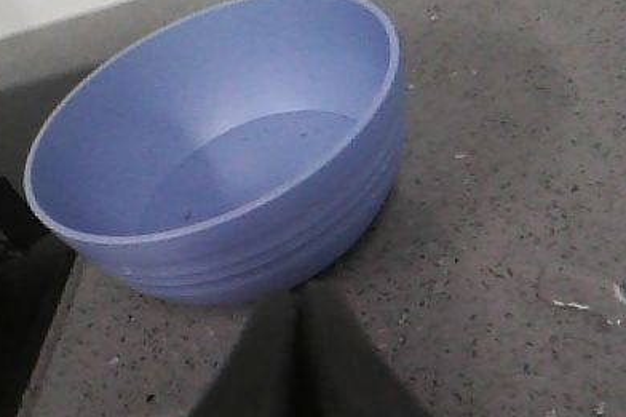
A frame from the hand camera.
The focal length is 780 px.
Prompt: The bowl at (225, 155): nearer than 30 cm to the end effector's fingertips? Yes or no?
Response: Yes.

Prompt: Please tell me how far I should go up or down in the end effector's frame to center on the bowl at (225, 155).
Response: Down by 6.3 cm.

